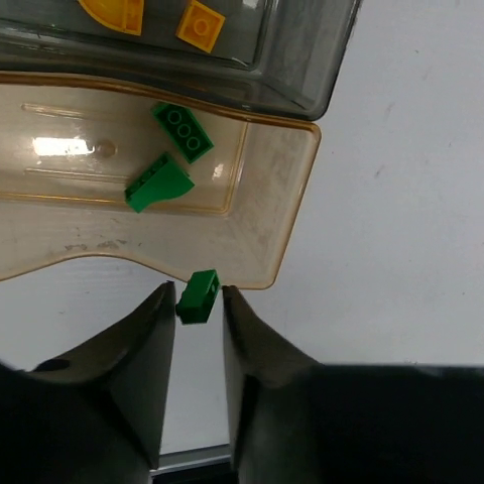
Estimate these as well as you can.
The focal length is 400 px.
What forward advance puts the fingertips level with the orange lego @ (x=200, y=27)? 10.1 centimeters
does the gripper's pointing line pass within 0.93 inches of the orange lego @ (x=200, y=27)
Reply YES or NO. NO
